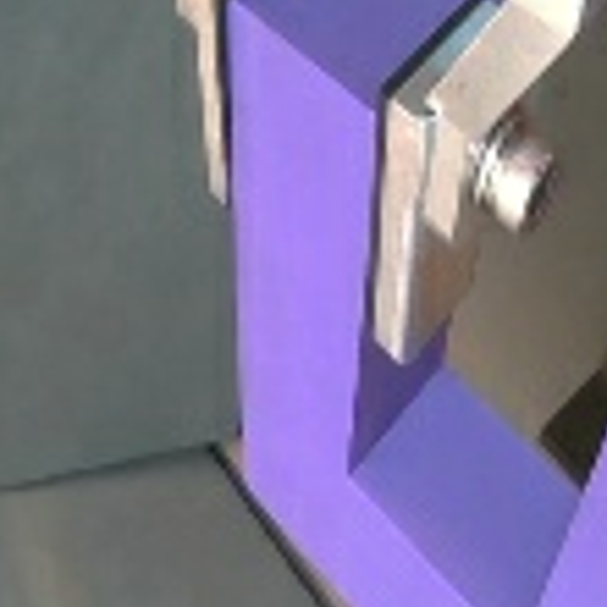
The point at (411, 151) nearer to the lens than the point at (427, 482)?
yep
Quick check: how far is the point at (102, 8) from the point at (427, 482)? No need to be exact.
Roughly 33 cm.
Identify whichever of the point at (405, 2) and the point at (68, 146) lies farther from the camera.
The point at (68, 146) is deeper.
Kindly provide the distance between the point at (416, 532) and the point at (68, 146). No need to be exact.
My estimate is 34 cm.
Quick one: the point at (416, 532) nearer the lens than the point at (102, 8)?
yep
